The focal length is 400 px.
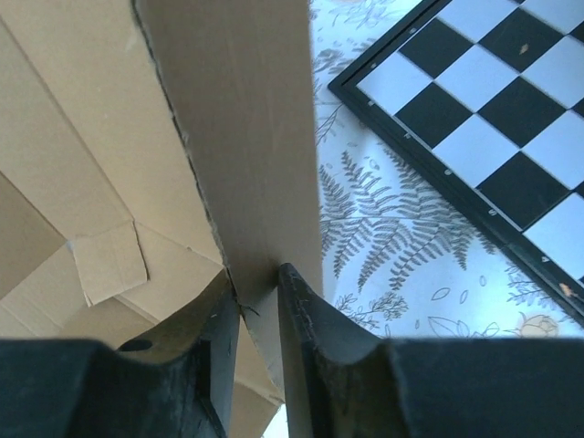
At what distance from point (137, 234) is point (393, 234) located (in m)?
0.212

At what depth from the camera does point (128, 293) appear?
0.322 metres

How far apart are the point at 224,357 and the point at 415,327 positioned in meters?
0.179

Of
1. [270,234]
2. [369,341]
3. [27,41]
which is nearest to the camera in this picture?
[369,341]

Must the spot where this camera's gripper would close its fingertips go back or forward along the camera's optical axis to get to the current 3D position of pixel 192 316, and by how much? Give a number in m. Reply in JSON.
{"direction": "back", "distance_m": 0.058}

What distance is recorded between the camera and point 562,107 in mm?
248

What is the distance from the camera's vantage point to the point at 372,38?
1.027ft

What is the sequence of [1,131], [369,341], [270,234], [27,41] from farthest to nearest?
[1,131] > [27,41] > [270,234] > [369,341]

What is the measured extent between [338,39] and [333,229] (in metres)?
0.155

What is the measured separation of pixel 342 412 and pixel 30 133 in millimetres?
266

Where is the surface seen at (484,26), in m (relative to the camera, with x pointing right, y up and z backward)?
(0.127, 0.127, -0.271)

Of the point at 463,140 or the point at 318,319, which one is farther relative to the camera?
the point at 463,140

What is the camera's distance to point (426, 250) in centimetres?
26.7

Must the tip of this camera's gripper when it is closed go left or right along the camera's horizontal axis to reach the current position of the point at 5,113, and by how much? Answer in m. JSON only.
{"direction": "left", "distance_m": 0.160}

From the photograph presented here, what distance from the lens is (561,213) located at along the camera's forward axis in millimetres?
235

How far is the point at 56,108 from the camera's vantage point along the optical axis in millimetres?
231

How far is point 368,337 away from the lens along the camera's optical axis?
0.265 feet

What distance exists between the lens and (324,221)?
0.288m

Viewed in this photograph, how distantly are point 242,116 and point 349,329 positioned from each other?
0.191ft

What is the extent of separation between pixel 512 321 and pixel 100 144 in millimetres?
281

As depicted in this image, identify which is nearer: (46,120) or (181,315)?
(181,315)

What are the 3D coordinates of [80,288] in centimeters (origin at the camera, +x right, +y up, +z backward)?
(-17.9, -5.9, -31.9)

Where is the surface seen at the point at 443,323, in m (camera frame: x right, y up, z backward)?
(0.095, -0.066, -0.254)

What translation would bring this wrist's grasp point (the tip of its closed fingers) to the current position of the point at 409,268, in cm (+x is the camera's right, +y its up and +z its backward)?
(9.0, -1.3, -11.8)

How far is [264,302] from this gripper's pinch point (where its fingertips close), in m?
0.012

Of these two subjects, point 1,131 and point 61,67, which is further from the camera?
point 1,131

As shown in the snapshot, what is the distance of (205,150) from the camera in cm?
9.3
